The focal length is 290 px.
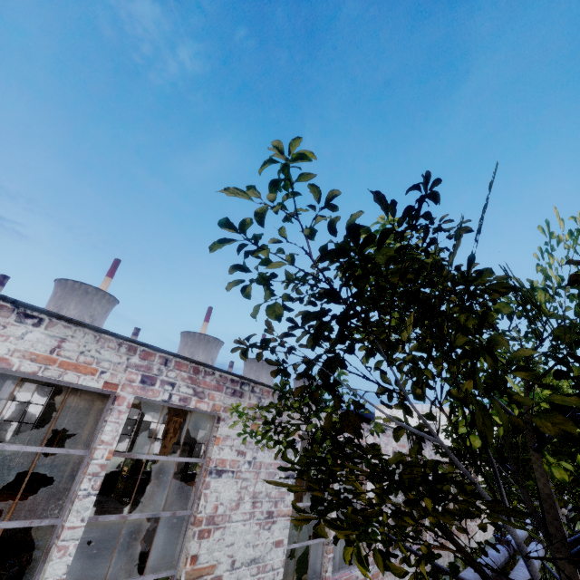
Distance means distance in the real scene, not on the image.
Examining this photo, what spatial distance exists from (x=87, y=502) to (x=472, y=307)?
505 centimetres

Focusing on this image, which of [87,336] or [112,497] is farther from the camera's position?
[112,497]

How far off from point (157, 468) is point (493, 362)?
882 centimetres

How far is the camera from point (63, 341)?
389cm

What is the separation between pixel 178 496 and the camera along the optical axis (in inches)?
610

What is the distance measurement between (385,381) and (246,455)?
4214 mm

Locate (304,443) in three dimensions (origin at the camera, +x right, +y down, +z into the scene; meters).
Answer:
(0.61, 6.31, 11.91)

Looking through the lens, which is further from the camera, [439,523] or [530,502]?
[530,502]

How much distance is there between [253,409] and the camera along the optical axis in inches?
182

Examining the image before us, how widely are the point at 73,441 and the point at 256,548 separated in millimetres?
12311

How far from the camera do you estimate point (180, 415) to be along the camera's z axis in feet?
27.1

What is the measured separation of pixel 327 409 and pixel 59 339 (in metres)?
3.84

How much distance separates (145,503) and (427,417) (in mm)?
8043

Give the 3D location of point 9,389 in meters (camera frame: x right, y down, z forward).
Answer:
(-18.53, 6.56, 19.16)

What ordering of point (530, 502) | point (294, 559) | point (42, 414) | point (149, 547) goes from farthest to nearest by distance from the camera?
point (42, 414) > point (294, 559) > point (149, 547) > point (530, 502)

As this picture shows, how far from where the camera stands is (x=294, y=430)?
4.45m

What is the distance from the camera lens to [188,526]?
485 cm

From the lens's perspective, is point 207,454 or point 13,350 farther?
point 207,454

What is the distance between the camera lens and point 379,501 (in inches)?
104

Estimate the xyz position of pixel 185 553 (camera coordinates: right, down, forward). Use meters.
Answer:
(-1.69, 4.25, 4.68)

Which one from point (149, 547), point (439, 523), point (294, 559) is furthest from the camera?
point (294, 559)

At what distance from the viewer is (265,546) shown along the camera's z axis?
19.2 ft

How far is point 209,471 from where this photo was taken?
518 centimetres
